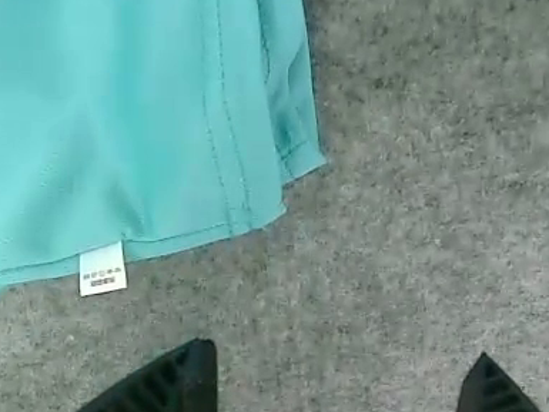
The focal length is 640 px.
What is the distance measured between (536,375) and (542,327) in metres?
0.02

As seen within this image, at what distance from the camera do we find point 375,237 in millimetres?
230

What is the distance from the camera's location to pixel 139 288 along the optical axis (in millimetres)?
229

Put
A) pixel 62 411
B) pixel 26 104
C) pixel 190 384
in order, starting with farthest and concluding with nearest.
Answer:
pixel 62 411 → pixel 26 104 → pixel 190 384

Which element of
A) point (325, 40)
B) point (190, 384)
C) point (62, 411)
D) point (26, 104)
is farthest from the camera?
point (62, 411)

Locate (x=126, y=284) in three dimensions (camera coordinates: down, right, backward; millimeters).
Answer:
(28, -53, -228)

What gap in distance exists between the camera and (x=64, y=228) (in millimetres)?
194

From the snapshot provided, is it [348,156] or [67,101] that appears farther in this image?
[348,156]

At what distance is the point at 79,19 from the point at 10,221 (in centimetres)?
6.2

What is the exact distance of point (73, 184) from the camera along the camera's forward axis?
0.624 ft

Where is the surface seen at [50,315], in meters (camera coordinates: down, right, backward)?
(0.040, -0.081, -0.229)

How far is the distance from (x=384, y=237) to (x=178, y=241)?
0.246 ft

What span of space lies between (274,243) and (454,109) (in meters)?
0.08

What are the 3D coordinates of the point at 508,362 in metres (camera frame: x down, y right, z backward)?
(0.060, 0.090, -0.246)

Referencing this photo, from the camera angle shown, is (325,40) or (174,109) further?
(325,40)

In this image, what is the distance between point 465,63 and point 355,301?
0.294 ft

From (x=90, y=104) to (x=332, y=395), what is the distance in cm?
14.0

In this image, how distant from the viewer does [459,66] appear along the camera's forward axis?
0.712ft

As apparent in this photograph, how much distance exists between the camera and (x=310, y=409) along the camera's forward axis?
9.69 inches

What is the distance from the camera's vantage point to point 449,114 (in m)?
0.22

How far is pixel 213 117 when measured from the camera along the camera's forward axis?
18.9 cm

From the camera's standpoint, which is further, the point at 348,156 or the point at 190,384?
the point at 348,156

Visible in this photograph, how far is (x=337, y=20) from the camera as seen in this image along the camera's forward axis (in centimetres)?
21.1
